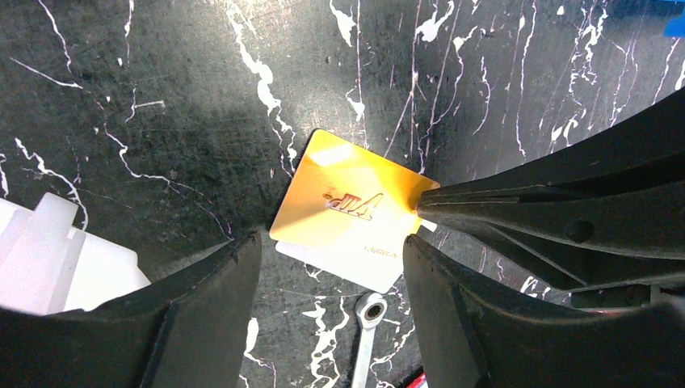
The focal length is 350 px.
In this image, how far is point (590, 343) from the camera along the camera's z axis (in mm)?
45

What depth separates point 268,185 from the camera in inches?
5.98

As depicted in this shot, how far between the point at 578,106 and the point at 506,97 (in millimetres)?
68

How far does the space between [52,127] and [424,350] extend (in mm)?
141

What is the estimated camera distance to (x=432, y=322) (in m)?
0.105

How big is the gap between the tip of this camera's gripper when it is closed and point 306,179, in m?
0.029

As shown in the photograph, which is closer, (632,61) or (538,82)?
(538,82)

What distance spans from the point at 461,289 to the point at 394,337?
0.173 metres

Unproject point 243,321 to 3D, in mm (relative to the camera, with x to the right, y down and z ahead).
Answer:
(-33, 44, 123)

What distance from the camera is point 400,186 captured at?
183 mm

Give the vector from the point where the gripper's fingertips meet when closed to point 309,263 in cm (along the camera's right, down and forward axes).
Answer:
(-1.1, 1.6, 3.1)

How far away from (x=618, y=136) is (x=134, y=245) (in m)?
0.181

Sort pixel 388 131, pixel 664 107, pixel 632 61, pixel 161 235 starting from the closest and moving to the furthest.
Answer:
pixel 664 107 < pixel 161 235 < pixel 388 131 < pixel 632 61

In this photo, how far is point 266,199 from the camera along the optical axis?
0.155 meters

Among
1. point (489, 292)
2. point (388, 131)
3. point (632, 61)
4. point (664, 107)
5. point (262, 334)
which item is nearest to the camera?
point (489, 292)

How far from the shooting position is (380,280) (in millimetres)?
209

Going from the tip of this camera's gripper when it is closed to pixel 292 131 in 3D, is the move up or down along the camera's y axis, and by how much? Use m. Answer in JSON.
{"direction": "up", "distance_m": 0.045}

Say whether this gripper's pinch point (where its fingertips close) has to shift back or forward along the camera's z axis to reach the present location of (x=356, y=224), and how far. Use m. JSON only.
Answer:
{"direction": "forward", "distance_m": 0.032}

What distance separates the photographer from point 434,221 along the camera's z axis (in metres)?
0.184

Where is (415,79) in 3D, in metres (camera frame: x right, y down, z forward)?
(0.037, -0.054, 0.160)

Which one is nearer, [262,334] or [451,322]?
[451,322]

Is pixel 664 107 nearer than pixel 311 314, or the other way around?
pixel 664 107

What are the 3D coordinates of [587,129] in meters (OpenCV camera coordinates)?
(0.169, -0.045, 0.232)

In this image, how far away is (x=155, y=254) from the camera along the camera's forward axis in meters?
0.144

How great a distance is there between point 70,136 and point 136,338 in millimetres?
90

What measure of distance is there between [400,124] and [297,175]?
0.181 ft

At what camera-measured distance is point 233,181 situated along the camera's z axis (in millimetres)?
144
